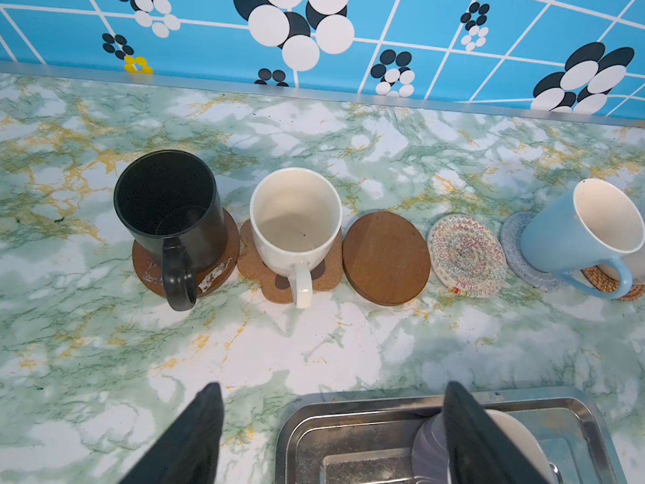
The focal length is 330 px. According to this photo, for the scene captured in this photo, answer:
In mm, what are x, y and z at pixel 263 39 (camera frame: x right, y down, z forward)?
(-83, -270, 445)

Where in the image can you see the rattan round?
[602, 281]

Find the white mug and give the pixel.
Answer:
[295,222]

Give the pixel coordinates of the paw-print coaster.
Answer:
(253, 263)

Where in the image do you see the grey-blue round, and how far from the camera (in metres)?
(513, 249), 0.433 metres

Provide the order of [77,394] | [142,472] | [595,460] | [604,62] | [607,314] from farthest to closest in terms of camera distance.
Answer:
[604,62], [607,314], [595,460], [77,394], [142,472]

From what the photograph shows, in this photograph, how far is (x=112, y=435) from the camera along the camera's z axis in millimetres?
305

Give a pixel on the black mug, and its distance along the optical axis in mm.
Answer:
(167, 212), 356 mm

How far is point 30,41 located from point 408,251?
565mm

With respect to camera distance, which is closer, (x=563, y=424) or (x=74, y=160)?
(x=563, y=424)

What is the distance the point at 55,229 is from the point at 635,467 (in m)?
0.663

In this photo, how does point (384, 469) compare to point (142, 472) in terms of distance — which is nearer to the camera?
point (142, 472)

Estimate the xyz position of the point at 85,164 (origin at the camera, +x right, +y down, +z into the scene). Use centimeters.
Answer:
(-28.3, -8.9, 38.9)

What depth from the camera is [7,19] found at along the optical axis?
0.400 meters

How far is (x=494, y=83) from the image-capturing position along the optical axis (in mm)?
538

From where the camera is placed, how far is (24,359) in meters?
0.313

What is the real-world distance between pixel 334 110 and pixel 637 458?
1.733ft

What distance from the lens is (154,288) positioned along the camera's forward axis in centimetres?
34.2

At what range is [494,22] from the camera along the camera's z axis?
444mm

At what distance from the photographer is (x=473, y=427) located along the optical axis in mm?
79

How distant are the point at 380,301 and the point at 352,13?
35.6cm

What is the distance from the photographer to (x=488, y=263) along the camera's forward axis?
1.372 feet

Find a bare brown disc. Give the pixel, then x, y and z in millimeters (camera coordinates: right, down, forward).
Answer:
(385, 257), at (77, 15, 397)
